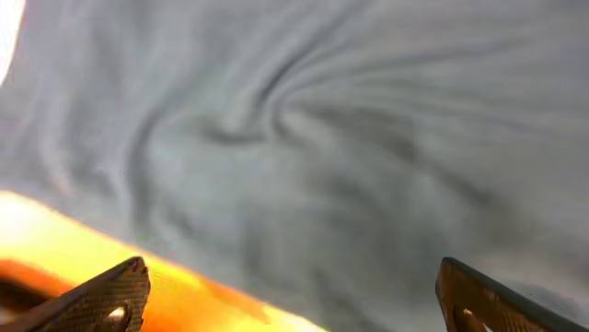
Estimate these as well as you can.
More than 5 inches between the camera and pixel (227,243)?
Options: No | Yes
Answer:
Yes
Does pixel (531,199) appear closer to the camera than pixel (442,37) in this picture?
Options: Yes | No
Answer:
No
Report the depth value at pixel (428,17).
Options: 2.2 inches | 6.4 inches | 1.3 inches | 3.8 inches
Answer:
6.4 inches
i need the depth for pixel (461,66)
Options: 23.1 inches | 6.9 inches | 12.7 inches | 3.8 inches
Answer:
6.9 inches
I want to know how far pixel (575,268) is from the camera.
Options: 10.1 inches | 6.2 inches | 16.2 inches | 3.9 inches
Answer:
10.1 inches
Say the depth of pixel (191,243).
Options: 4.1 inches | 8.9 inches
Answer:
8.9 inches
How far do you reckon pixel (428,17) is from pixel (531,199)?
Options: 9.4 inches | 6.3 inches
Answer:
6.3 inches
